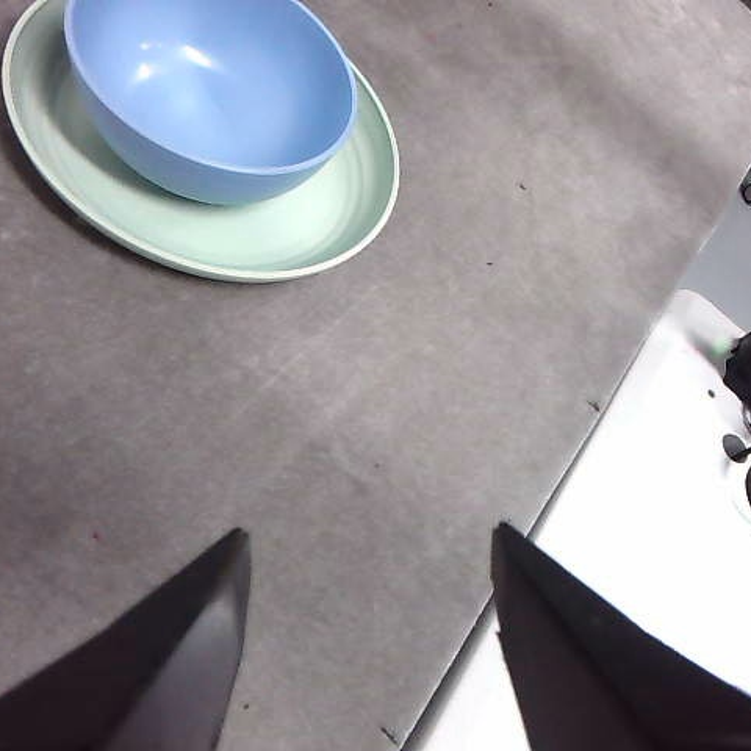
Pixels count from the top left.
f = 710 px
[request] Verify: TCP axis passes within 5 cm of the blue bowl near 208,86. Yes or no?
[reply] no
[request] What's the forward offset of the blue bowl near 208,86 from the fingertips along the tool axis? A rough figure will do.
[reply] 33 cm
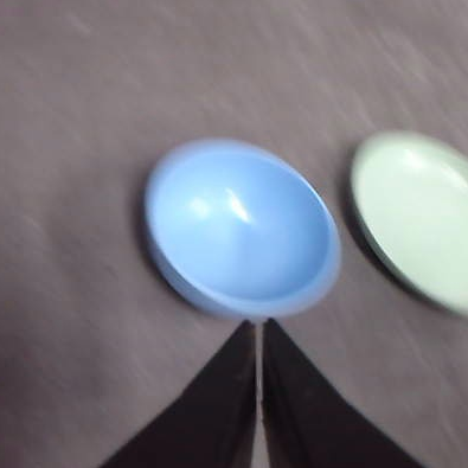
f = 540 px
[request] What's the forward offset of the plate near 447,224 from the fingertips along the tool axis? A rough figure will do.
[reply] 38 cm
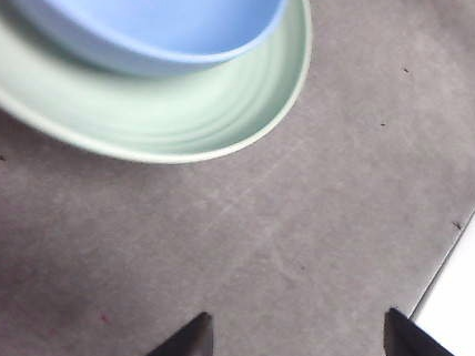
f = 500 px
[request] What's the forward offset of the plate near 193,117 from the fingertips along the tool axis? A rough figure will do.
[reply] 22 cm
